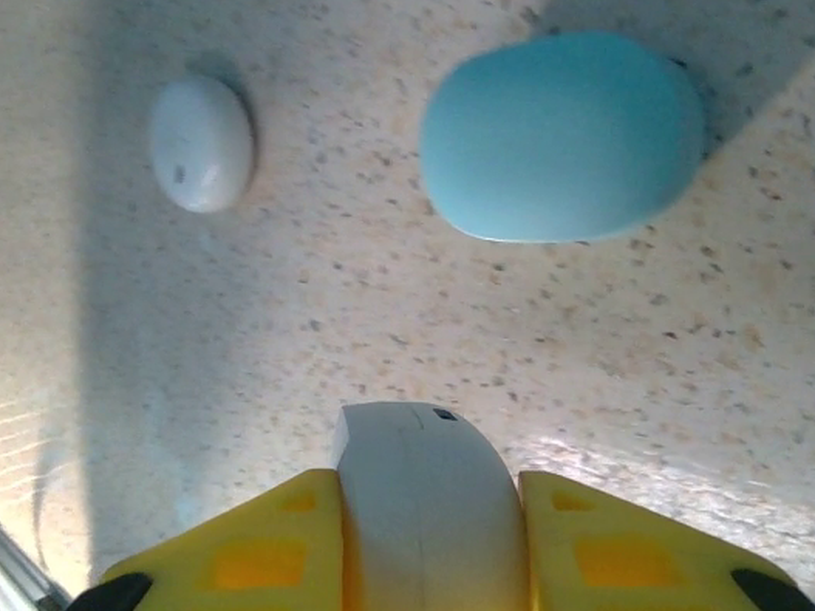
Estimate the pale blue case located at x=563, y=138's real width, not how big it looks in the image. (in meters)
My estimate is 0.040 m.
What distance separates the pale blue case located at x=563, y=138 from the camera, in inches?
Somewhere near 4.5 in.
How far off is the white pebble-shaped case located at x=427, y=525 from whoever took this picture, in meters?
Around 0.077 m.
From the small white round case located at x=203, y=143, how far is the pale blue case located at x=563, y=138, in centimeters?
They're about 14.0 cm apart.
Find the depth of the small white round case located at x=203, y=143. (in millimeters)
Looks like 207 mm.
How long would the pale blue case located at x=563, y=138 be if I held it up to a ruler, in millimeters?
About 60 mm, I think.
